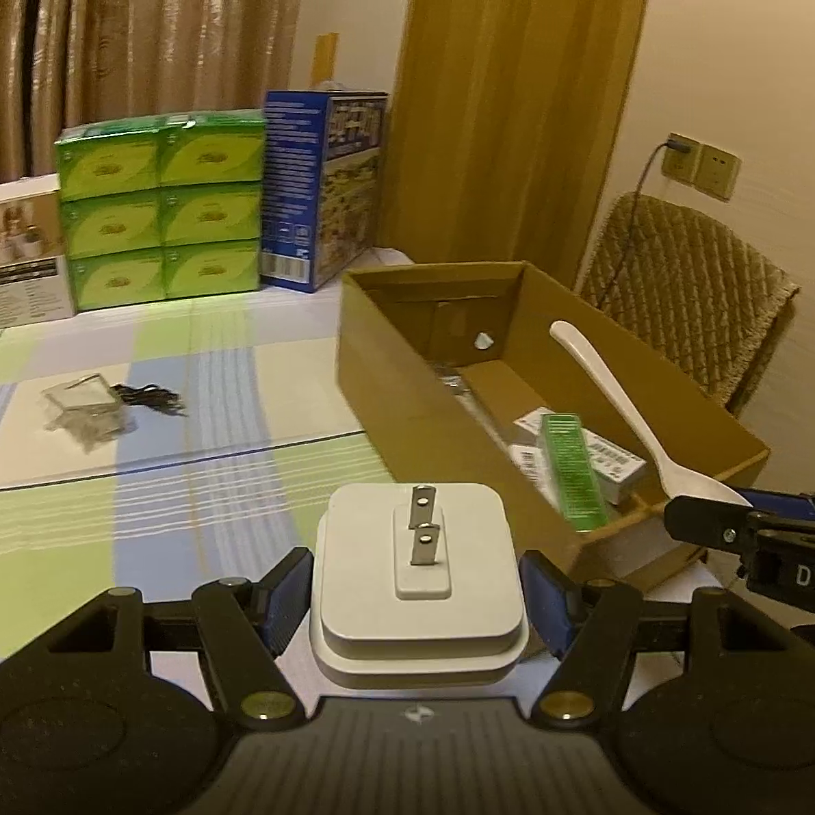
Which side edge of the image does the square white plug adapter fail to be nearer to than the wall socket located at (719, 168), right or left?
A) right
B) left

A)

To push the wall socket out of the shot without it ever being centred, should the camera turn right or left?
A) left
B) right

A)

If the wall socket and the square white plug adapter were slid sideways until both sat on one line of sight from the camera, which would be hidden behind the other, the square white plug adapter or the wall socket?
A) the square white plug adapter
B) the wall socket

B)

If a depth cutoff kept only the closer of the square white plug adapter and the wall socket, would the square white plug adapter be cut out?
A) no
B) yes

A)

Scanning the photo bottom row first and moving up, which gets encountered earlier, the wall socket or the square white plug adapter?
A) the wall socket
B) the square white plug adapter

B)

